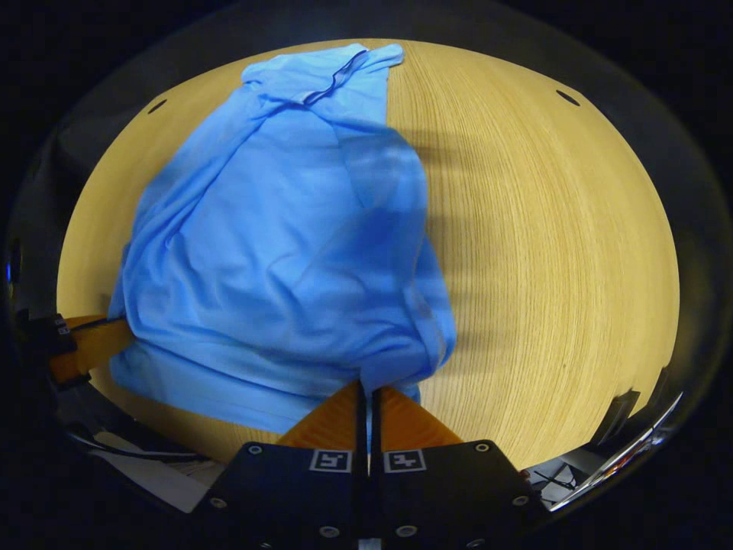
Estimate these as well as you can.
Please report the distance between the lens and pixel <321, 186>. Somewhere near 15.4 centimetres.
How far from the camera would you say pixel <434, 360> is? The depth is 12.8 centimetres.
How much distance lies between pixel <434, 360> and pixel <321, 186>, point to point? They're about 14.4 centimetres apart.
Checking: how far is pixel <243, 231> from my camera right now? Roughly 15.2 centimetres.
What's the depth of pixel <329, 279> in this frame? 14.2 centimetres from the camera.
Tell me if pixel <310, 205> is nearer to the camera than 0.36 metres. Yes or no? yes
